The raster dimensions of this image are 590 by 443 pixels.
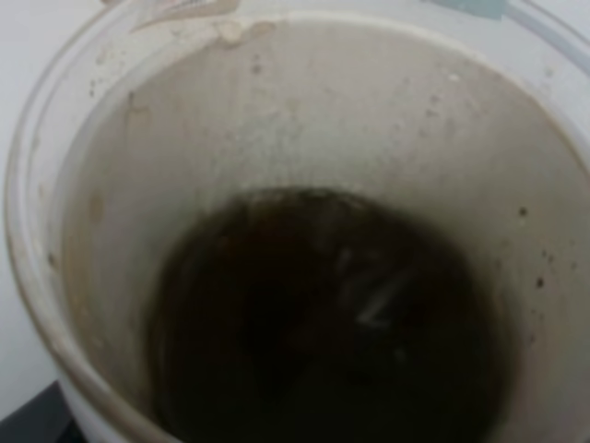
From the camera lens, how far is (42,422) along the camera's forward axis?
0.287 ft
